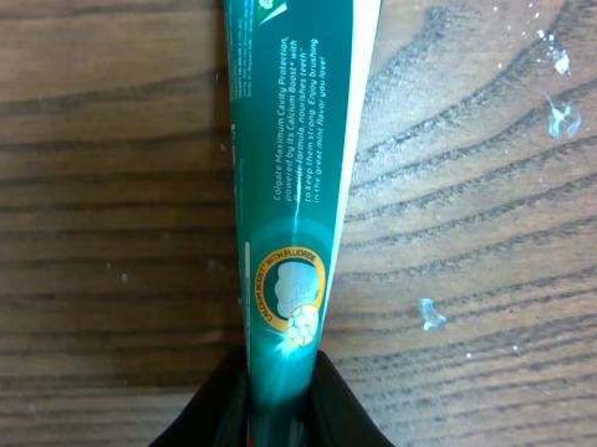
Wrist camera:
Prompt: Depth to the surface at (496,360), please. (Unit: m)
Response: approx. 0.105 m

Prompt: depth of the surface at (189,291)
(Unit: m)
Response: approx. 0.096 m

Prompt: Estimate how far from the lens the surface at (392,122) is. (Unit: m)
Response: approx. 0.095 m

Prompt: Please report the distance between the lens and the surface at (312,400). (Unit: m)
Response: approx. 0.073 m

